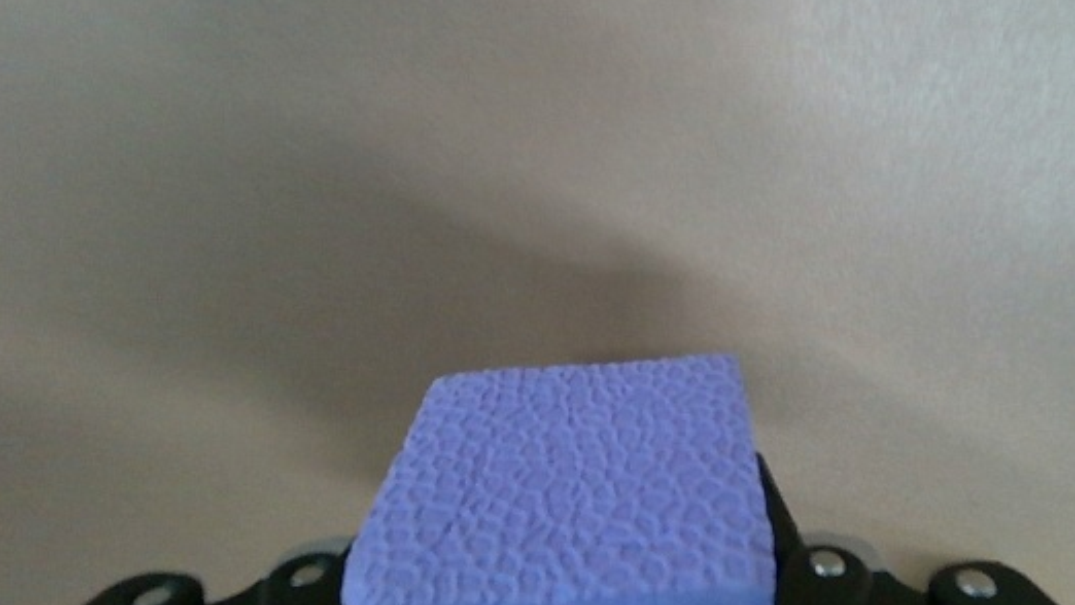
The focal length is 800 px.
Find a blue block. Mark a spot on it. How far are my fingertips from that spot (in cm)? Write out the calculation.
Where the fingertips would meet: pixel (592, 482), depth ~ 16.4 cm
Blue block: pixel (565, 529), depth ~ 10.8 cm
Ahead = object depth - fingertip depth = 10.8 - 16.4 = -5.6 cm
Right of the fingertips ~ 0.0 cm
Down from the fingertips ~ -1.4 cm
Straight-line distance = sqrt(ahead**2 + right**2 + down**2) = sqrt((-5.6)**2 + 0.0**2 + (-1.4)**2) = 5.8 cm
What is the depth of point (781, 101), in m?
0.182
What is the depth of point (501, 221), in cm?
19.1
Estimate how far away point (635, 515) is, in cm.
11.1
